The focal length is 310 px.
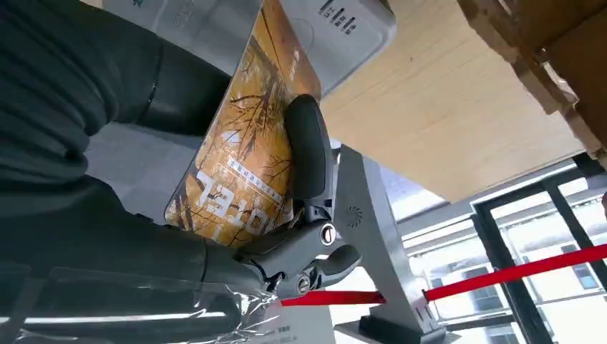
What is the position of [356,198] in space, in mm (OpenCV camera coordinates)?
(219, 101, 1310)

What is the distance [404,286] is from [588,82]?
3.690 feet

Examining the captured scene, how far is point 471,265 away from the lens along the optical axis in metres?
3.260

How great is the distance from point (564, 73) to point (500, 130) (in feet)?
0.842

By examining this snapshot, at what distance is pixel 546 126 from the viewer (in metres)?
0.364

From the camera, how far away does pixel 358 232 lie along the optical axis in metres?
1.254

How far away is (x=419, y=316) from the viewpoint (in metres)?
1.070

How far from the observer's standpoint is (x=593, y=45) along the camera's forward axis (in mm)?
118

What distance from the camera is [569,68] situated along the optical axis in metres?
0.121

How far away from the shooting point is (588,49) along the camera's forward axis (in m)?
0.118

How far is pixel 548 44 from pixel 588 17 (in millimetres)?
14

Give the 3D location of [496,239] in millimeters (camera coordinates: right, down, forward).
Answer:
(1904, 648, 3042)

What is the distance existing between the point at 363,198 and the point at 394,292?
382 millimetres

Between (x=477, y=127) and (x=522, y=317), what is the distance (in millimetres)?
3198

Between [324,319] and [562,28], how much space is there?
3.090 metres

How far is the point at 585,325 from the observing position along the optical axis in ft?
8.458

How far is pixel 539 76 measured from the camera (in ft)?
0.315

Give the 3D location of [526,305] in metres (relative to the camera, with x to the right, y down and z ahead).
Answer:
(1.965, 1.161, 2.707)
